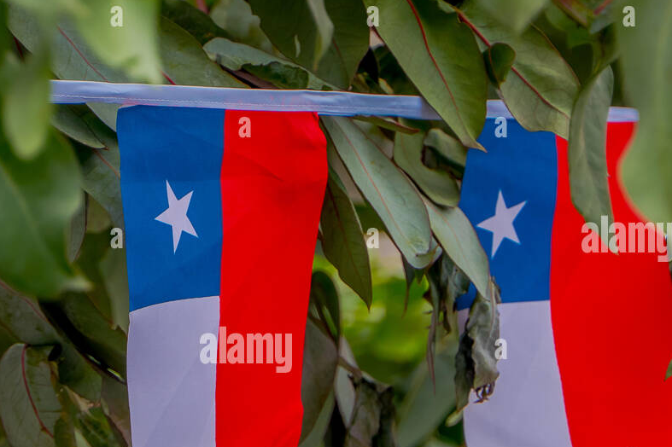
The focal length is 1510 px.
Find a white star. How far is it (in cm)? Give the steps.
Pixel: (178, 215)
Edges: (167, 181), (175, 252)
Apparent size = √((175 - 167)² + (252 - 181)²) = 71 px
Physical size ≈ 4.3 cm
Distance from the camera = focal length · physical size / apparent size = 1510 · 4.3 / 71 = 91.5 cm
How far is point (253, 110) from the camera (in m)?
0.923
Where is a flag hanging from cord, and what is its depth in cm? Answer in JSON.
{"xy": [219, 339], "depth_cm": 91.2}
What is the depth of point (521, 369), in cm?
98.4
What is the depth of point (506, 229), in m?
0.994
